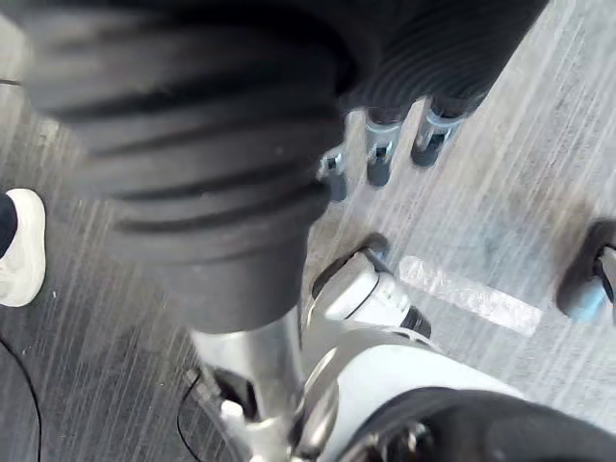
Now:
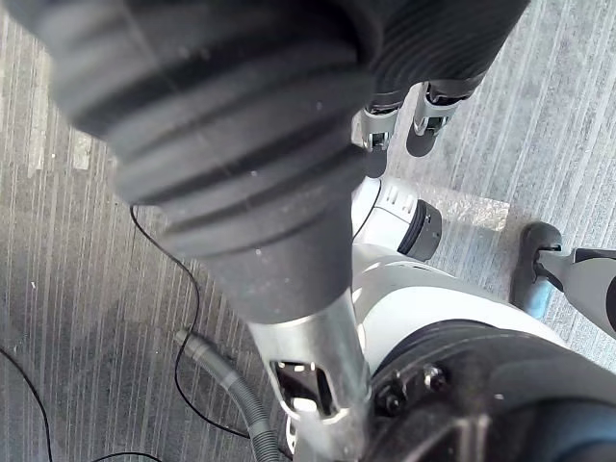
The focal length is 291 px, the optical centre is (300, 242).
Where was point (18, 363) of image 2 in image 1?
[25, 366]
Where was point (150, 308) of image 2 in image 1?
[164, 340]
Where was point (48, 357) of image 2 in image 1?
[55, 367]
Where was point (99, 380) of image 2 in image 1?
[100, 399]
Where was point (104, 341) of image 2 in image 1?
[113, 363]
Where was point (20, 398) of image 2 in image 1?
[19, 400]
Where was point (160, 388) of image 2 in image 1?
[158, 420]
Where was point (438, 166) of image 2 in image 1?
[478, 260]
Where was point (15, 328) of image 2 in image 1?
[28, 332]
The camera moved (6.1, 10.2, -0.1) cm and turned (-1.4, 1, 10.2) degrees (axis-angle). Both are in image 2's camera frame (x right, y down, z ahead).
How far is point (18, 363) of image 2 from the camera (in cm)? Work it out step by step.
Match in image 1: (25, 366)
Lens distortion: small
Corrected for the turn = (25, 366) rotated by (1.4, -1, -10.2) degrees = (45, 407)
Disparity in y = 407 - 363 = 44 px
Pixels from centre = 407 - 242 = 165 px
Depth = (focal length · move down - pixels from centre · move ahead) / disparity = (291 · 10.2 - 165 · (-0.1)) / 44 = (2968.2 - (-16.5)) / 44 = 2984.7 / 44 = 67.8 cm
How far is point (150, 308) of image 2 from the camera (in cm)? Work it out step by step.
Match in image 1: (164, 340)
Lens distortion: small
Corrected for the turn = (164, 340) rotated by (1.4, -1, -10.2) degrees = (178, 356)
Disparity in y = 356 - 308 = 48 px
Pixels from centre = 356 - 242 = 114 px
Depth = (focal length · move down - pixels from centre · move ahead) / disparity = (291 · 10.2 - 114 · (-0.1)) / 48 = (2968.2 - (-11.4)) / 48 = 2979.6 / 48 = 62.1 cm
